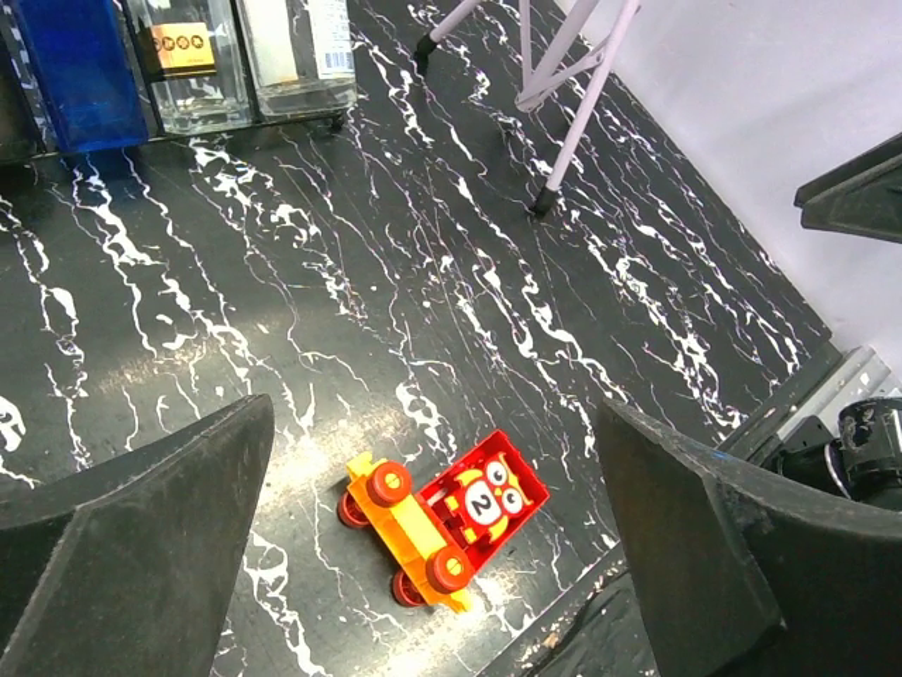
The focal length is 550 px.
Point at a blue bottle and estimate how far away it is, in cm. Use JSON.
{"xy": [71, 35], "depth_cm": 37.2}
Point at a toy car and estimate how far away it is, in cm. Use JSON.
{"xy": [446, 529], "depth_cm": 38.7}
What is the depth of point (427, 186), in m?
0.556
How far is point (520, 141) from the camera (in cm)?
64.6
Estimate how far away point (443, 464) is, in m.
0.428
